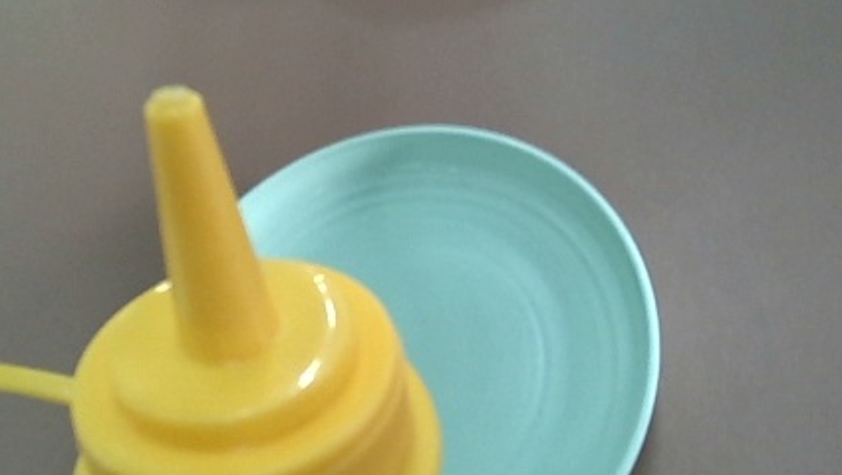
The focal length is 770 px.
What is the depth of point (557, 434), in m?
0.255
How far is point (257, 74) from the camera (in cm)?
42.1
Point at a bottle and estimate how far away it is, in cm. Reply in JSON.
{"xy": [257, 426], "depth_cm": 8.4}
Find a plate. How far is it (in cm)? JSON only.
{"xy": [513, 283], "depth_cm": 29.5}
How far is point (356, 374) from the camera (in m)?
0.090
